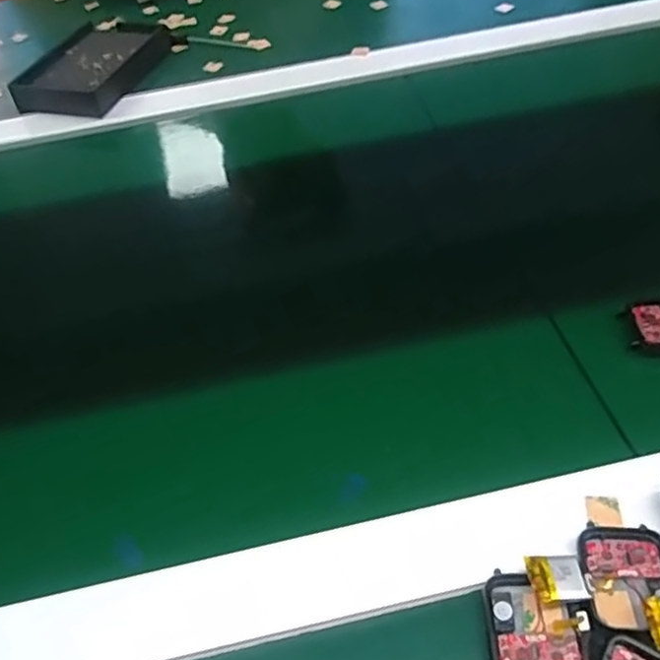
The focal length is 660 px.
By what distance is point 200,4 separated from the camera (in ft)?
2.40

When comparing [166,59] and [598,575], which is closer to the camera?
[598,575]

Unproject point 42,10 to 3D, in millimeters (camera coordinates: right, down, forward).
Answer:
(-326, -363, 753)

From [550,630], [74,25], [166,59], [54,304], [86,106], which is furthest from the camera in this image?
[54,304]

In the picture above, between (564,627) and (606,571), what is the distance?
31mm

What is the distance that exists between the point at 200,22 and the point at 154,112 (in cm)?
17.5

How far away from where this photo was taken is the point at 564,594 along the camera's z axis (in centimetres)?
25.7

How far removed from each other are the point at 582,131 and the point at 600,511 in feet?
3.50

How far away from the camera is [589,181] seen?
1219mm

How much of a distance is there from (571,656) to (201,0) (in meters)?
0.73

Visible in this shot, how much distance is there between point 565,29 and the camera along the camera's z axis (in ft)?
1.97

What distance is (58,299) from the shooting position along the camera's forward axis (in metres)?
1.06

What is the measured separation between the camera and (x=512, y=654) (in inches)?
10.00

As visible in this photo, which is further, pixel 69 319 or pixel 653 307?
pixel 69 319

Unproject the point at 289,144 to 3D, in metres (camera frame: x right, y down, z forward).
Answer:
(-0.072, -0.326, 1.160)

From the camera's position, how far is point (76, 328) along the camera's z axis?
3.498 feet

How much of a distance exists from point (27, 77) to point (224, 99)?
0.596ft

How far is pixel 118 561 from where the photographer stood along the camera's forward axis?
0.30 m

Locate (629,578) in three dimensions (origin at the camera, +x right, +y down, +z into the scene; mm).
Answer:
(124, 103, 269)

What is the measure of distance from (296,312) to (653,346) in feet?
1.54

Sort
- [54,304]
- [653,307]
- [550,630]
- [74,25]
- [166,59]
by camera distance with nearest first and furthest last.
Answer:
[550,630] < [653,307] < [166,59] < [74,25] < [54,304]

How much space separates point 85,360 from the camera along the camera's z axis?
1.09 m

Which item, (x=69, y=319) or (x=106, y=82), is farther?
(x=69, y=319)
